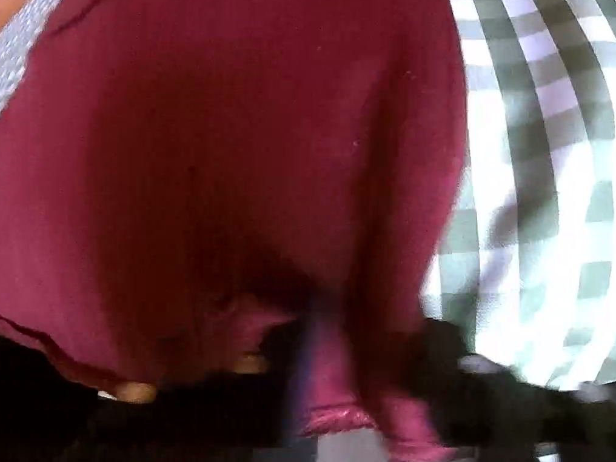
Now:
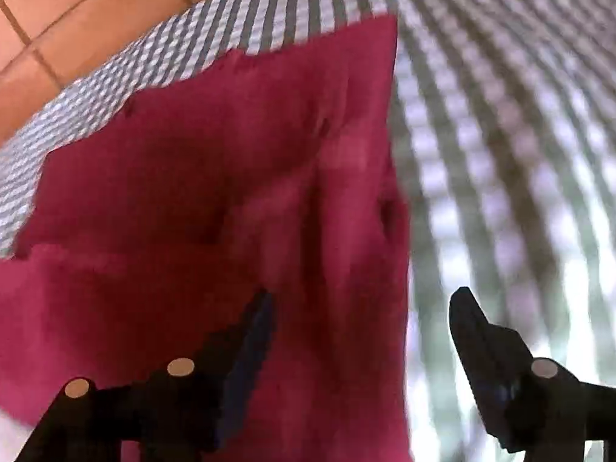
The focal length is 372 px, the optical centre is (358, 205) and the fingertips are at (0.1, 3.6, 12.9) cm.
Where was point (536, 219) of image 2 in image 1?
[566, 20]
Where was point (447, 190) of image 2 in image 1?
out of view
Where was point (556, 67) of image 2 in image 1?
out of view
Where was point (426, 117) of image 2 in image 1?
out of view
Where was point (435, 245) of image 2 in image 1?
[456, 27]
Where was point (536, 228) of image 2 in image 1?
[567, 28]
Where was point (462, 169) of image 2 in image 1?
out of view
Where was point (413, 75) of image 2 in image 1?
out of view
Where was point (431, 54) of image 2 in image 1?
out of view
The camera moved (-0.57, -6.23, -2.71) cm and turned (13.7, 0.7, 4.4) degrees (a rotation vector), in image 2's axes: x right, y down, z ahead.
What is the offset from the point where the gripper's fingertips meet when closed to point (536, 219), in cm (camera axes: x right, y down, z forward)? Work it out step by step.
In image 1: (566, 20)
Lens distortion: too large to triangulate
Depth by eye ≈ 17.3 cm
Right of the camera ≈ 9.0 cm
Down from the camera ≈ 0.7 cm
Offset = (right, down, depth) − fingertips = (9.0, 0.7, 17.3) − (0.1, 3.6, 12.9) = (8.9, -2.9, 4.4) cm
Would closing now pinch that exact spot? no
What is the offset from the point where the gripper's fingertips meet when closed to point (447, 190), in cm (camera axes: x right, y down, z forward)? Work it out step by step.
In image 1: out of view, so can't triangulate
Depth by eye ≈ 20.2 cm
Right of the camera = (x − centre x) × depth ÷ focal length = (447 − 358) × 20.2 ÷ 372 = 4.8 cm
Down from the camera = (y − centre y) × depth ÷ focal length = (190 − 205) × 20.2 ÷ 372 = -0.8 cm
Offset = (right, down, depth) − fingertips = (4.8, -0.8, 20.2) − (0.1, 3.6, 12.9) = (4.7, -4.4, 7.3) cm
Would closing now pinch that exact spot? no
